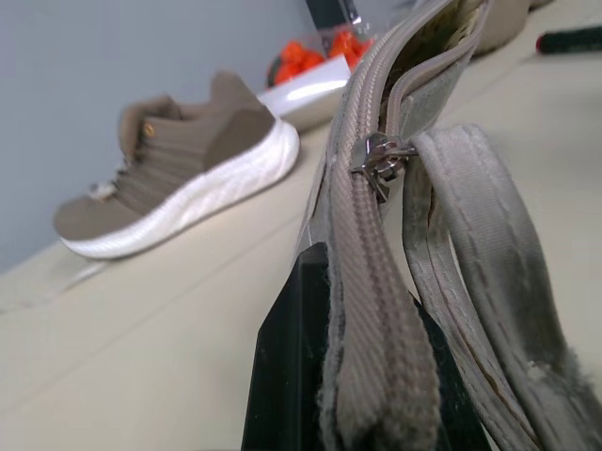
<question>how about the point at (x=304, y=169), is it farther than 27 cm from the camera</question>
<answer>yes</answer>
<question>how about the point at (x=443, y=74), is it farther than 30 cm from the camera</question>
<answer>no</answer>
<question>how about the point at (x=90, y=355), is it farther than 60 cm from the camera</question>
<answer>no</answer>
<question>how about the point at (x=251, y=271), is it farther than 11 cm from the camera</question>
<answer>yes</answer>
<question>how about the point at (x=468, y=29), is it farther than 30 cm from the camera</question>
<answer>no</answer>
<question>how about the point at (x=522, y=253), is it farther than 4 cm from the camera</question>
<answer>yes</answer>
